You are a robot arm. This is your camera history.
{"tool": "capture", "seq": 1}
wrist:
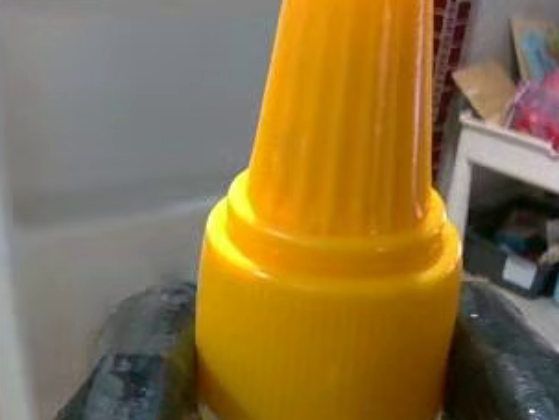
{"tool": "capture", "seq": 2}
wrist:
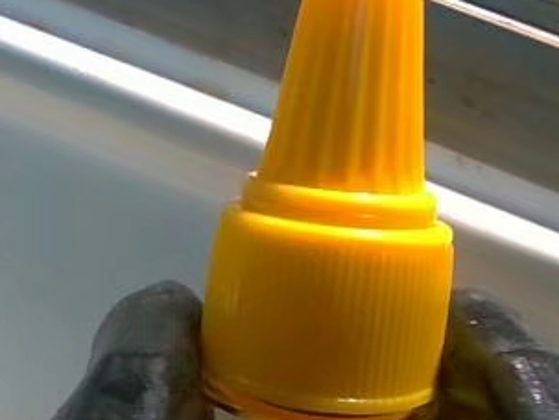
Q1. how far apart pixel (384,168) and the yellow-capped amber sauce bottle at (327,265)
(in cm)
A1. 1.1

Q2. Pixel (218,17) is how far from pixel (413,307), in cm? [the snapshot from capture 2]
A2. 10.3

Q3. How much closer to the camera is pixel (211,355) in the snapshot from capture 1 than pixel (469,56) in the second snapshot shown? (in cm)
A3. 7.2

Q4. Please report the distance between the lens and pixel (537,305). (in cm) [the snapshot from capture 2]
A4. 14.5

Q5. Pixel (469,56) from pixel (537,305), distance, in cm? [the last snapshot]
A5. 5.0

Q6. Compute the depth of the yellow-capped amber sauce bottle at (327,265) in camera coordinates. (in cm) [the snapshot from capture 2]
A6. 7.2

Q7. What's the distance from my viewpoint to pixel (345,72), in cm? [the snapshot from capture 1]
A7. 6.6

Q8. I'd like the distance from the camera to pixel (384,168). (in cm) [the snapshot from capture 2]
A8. 7.4

